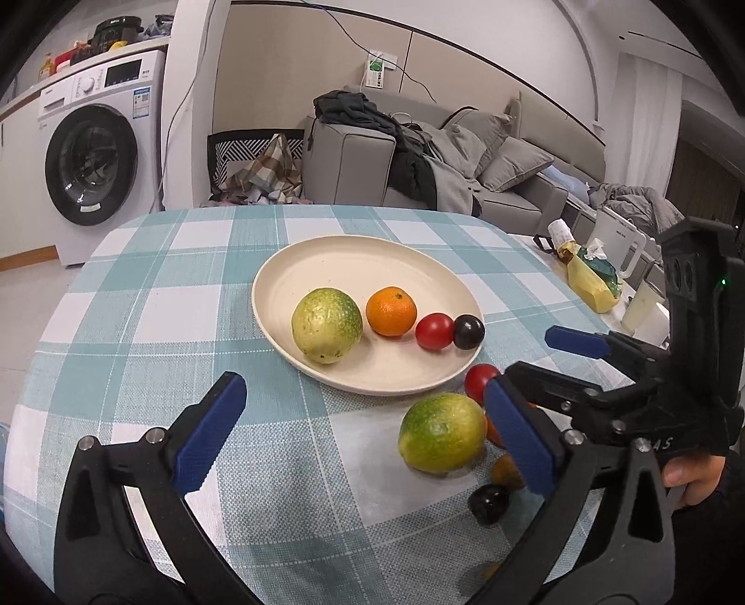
- the orange fruit seen at <391, 309> distance from viewpoint (centimetres): 21.5
- the red fruit seen at <436, 328> distance from viewpoint (centimetres): 21.0
- the green-yellow fruit seen at <327, 320> distance from viewpoint (centimetres): 17.1
- the red fruit seen at <436, 328> width (centimetres): 3.0
- the green-yellow fruit seen at <327, 320>_width (centimetres): 4.6
- estimated 3D distance, the orange fruit seen at <391, 309> to the red fruit seen at <436, 328> (centimetres): 3.7
